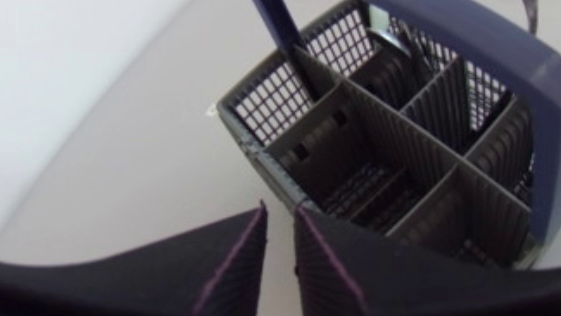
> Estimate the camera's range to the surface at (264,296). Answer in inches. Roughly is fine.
12
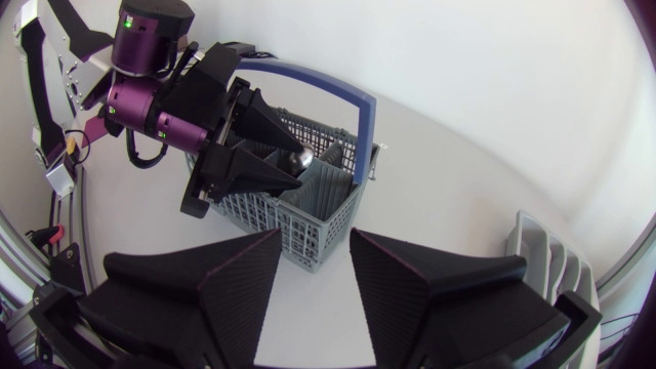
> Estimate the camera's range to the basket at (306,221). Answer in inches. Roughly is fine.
8
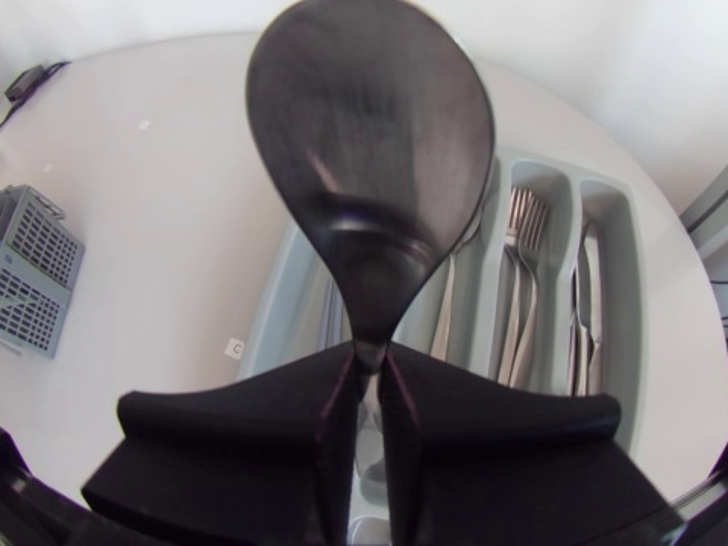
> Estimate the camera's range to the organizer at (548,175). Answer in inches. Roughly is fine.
10
